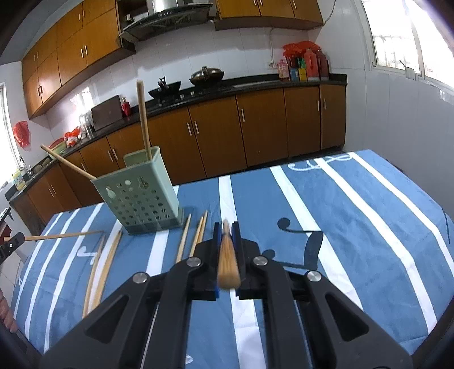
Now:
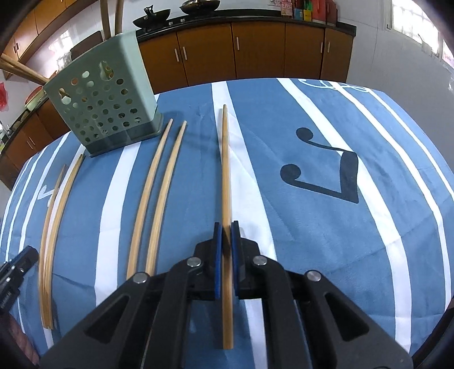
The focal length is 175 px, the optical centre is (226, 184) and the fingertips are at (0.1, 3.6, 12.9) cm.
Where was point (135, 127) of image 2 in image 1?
[164, 220]
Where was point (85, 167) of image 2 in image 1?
[125, 242]
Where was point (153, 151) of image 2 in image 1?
[178, 240]
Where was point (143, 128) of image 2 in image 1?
[170, 221]
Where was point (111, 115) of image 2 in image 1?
[147, 211]
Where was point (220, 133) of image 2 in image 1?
[224, 229]
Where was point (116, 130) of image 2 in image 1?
[150, 221]
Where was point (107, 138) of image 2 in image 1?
[143, 225]
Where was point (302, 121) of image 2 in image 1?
[284, 212]
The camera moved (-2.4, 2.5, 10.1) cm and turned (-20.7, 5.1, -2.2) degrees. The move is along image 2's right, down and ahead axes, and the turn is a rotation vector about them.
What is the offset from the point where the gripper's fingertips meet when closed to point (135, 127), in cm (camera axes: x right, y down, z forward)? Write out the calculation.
In image 1: (164, 220)
Lens distortion: too large to triangulate
Depth: about 19.1 cm
Right of the camera: about -11.5 cm
Down from the camera: about -7.3 cm
Offset = (right, down, depth) - fingertips = (-11.5, -7.3, 19.1) - (0.1, 3.6, 12.9) = (-11.6, -10.9, 6.2) cm
Between the fingers? no
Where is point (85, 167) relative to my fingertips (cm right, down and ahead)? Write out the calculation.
In image 1: (125, 242)
Lens distortion: too large to triangulate
Depth: about 19.5 cm
Right of the camera: about -20.8 cm
Down from the camera: about -2.6 cm
Offset = (right, down, depth) - fingertips = (-20.8, -2.6, 19.5) - (0.1, 3.6, 12.9) = (-20.9, -6.2, 6.6) cm
Between the fingers? no
